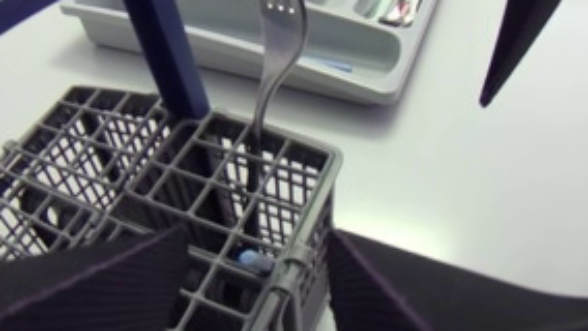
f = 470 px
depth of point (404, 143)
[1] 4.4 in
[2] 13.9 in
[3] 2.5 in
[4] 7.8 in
2
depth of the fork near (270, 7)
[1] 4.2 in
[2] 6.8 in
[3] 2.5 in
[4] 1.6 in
2
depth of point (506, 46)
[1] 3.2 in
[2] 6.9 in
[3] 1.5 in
2
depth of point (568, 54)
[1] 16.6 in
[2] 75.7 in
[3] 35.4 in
1
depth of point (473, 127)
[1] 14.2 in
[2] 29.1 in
1
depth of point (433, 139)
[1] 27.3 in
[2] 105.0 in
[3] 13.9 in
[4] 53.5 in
3
